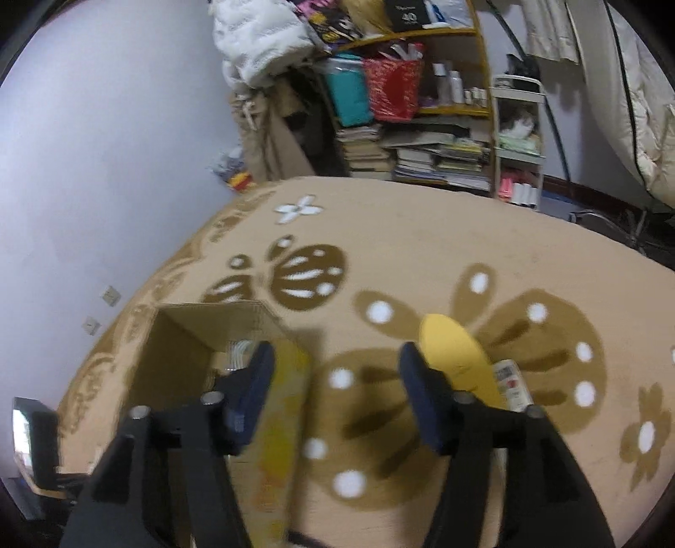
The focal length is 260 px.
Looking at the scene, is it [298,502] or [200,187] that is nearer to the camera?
[298,502]

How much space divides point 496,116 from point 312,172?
34.11 inches

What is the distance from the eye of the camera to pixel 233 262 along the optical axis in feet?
1.368

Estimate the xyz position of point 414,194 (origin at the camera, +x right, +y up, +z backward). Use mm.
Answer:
(134, 146, -413)

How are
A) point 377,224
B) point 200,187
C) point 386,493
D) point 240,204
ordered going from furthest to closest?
point 200,187 → point 240,204 → point 377,224 → point 386,493

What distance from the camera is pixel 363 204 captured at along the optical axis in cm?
42.7

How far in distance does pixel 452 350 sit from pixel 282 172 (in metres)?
1.215

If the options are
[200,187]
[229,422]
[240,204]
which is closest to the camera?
[229,422]

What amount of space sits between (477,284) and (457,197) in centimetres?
18.5

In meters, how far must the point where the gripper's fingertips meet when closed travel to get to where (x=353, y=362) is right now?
0.133

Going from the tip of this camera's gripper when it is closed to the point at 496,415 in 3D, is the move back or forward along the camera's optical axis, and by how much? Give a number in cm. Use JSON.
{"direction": "back", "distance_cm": 7.3}

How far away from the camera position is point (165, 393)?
0.708 feet

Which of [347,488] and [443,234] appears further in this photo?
[443,234]

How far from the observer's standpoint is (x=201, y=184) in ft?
3.834

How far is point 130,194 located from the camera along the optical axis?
2.958ft

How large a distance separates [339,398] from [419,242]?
0.220 meters

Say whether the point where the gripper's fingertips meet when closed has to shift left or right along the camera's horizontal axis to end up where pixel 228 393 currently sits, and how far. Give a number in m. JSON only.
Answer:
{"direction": "left", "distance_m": 0.034}

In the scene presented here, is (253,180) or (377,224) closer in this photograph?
(377,224)

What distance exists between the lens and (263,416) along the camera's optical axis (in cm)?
16.8

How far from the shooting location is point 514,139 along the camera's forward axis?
658 millimetres

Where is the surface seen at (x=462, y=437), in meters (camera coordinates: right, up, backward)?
(0.031, -0.038, -0.049)

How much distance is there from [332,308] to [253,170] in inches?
43.58

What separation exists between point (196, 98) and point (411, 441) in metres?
1.553

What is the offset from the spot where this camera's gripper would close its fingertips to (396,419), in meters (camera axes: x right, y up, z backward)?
(0.053, -0.089, -0.076)

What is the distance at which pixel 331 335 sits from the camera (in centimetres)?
27.9

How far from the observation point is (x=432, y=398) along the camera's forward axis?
2.64 inches

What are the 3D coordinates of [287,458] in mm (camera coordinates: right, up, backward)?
(-43, -157, -188)
